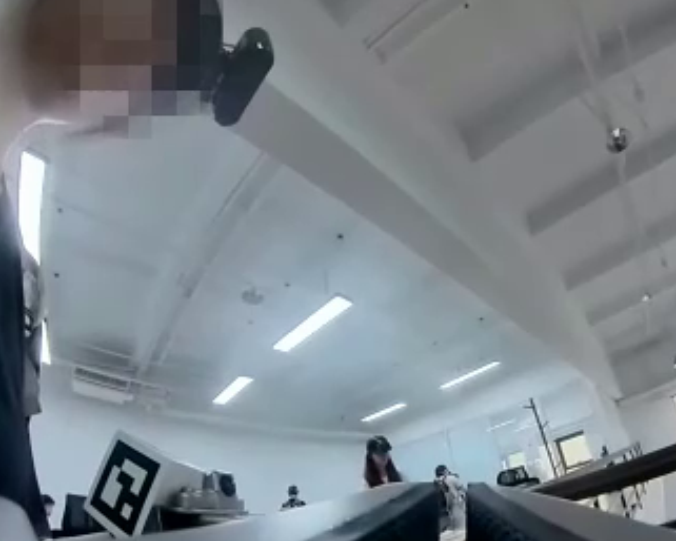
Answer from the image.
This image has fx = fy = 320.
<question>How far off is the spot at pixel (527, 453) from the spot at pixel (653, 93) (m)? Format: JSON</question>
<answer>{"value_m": 6.033}</answer>
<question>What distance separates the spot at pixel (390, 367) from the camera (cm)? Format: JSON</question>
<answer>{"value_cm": 639.9}</answer>
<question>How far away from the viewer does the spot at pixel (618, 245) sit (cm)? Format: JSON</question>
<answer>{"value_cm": 361.4}</answer>
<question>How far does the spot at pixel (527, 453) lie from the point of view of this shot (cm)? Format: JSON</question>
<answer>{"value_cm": 459.2}</answer>
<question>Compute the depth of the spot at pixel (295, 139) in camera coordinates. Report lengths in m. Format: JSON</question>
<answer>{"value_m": 1.190}</answer>
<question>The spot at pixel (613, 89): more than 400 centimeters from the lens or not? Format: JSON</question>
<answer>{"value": false}</answer>
